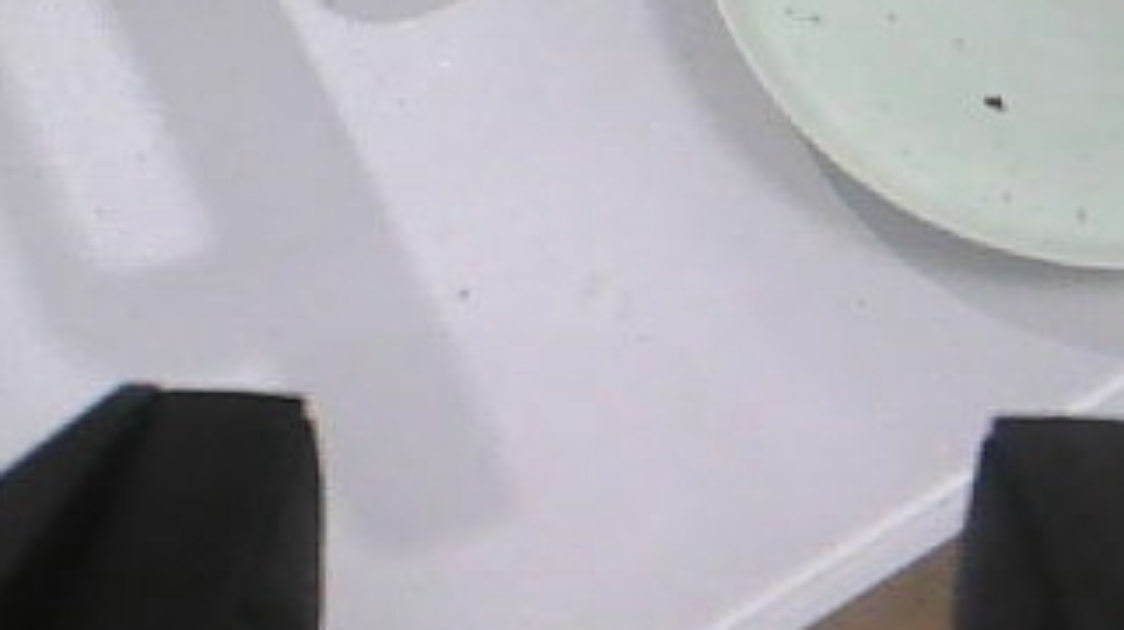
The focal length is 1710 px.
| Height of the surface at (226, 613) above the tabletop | 273 millimetres |
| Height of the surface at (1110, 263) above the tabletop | 18 millimetres |
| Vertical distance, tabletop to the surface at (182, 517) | 266 millimetres |
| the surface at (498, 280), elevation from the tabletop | 0 millimetres |
